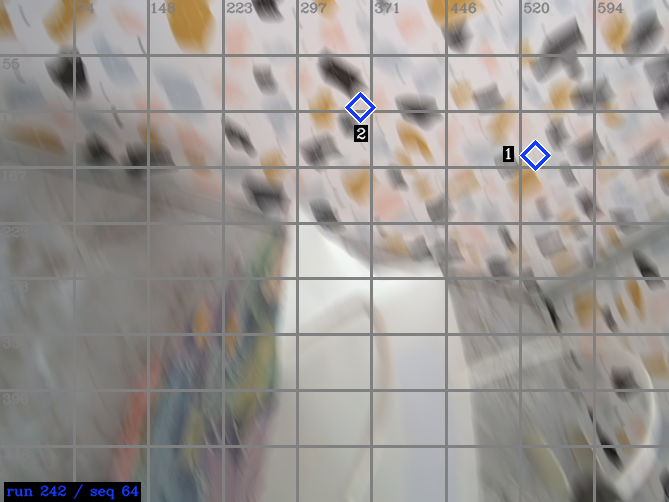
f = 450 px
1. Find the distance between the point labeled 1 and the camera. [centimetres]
The depth is 63.6 cm.
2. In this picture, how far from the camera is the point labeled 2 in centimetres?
52.5 cm from the camera.
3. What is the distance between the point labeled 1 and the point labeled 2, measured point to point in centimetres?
Just about 27.9 cm.
